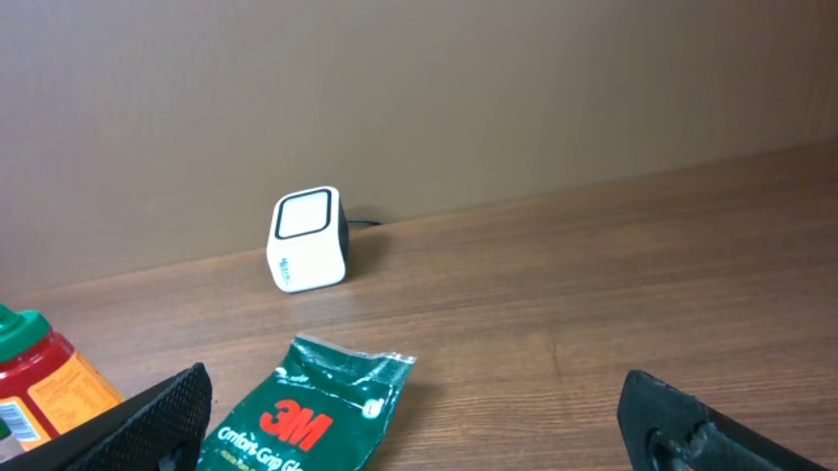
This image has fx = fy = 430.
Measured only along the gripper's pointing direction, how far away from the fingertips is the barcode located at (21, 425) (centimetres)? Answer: 9.7 cm
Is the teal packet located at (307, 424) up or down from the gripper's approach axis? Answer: Down
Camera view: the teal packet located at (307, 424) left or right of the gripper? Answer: Left
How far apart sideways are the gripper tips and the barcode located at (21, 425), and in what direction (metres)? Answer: 0.221 m to the left
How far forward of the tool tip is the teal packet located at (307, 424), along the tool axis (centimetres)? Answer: 15.0 cm
